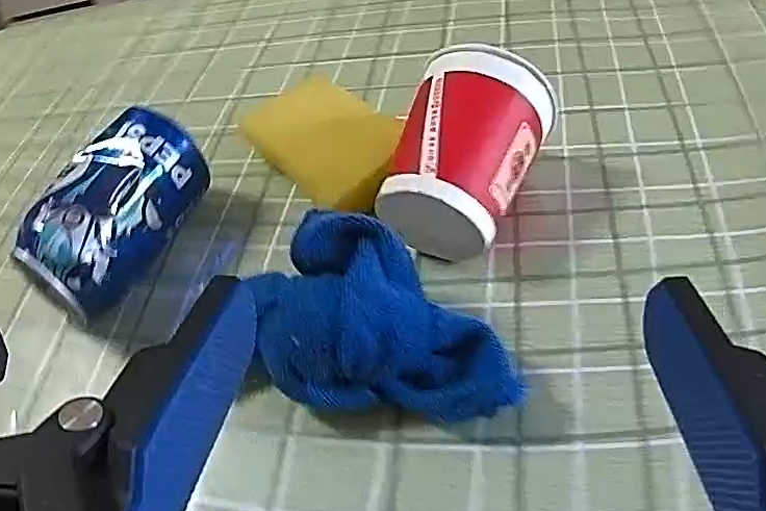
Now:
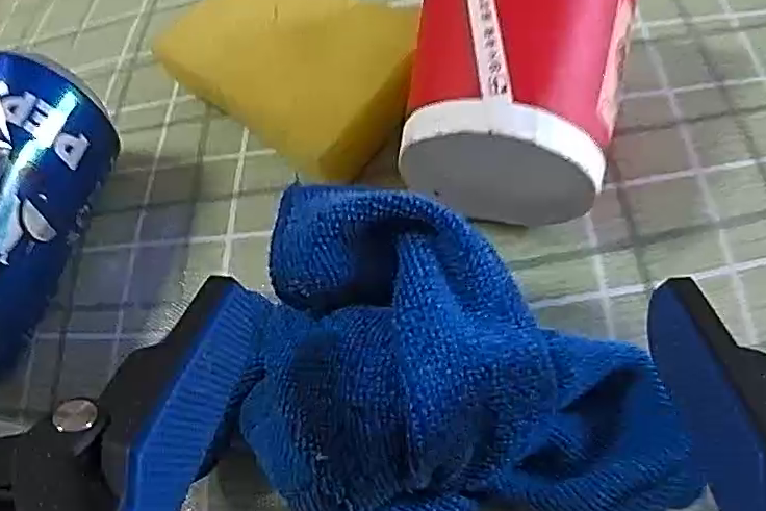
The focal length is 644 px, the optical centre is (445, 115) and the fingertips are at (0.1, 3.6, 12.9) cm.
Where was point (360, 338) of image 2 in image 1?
[326, 290]
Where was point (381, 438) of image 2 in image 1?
[328, 340]
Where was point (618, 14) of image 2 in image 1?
[518, 136]
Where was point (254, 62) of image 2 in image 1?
[303, 142]
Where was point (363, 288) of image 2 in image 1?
[335, 264]
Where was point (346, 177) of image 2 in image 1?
[342, 208]
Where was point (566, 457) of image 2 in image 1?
[431, 378]
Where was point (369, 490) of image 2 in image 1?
[318, 370]
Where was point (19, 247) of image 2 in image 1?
[138, 227]
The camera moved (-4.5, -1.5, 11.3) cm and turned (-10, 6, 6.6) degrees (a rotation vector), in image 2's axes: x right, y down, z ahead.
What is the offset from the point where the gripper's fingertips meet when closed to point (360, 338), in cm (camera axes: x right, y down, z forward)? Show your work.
In image 1: (326, 290)
Lens distortion: small
Corrected for the turn = (326, 290) rotated by (10, -6, -6.6) degrees = (274, 193)
Parallax in y = 193 − 338 = -145 px
Pixels from centre = 193 − 115 = 78 px
Depth = (focal length × move down − pixels from centre × move ahead) ÷ parallax = (644 × (-1.5) − 78 × 11.3) ÷ (-145) = (-966 − 881.4) ÷ (-145) = -1847.4 ÷ (-145) = 12.7 cm
Right of the camera ≈ -1.8 cm
Down from the camera ≈ 4.6 cm
From the fingertips = (right, down, depth) − fingertips = (-1.8, 4.6, 12.7) − (0.1, 3.6, 12.9) = (-1.9, 1.0, -0.2) cm
Is that point where the fingertips would close? yes
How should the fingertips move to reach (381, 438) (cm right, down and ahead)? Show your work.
In image 1: (328, 340)
Lens distortion: significant, but it mostly cancels in the depth
Corrected for the turn = (328, 340) rotated by (10, -6, -6.6) degrees = (284, 239)
Parallax in y = 239 − 438 = -199 px
Pixels from centre = 239 − 115 = 124 px
Depth = (focal length × move down − pixels from centre × move ahead) ÷ parallax = (644 × (-1.5) − 124 × 11.3) ÷ (-199) = (-966 − 1401.2) ÷ (-199) = -2367.2 ÷ (-199) = 11.9 cm
Right of the camera ≈ -1.3 cm
Down from the camera ≈ 6.6 cm
From the fingertips = (right, down, depth) − fingertips = (-1.3, 6.6, 11.9) − (0.1, 3.6, 12.9) = (-1.4, 3.0, -1.0) cm
Is that point where the fingertips would close? no
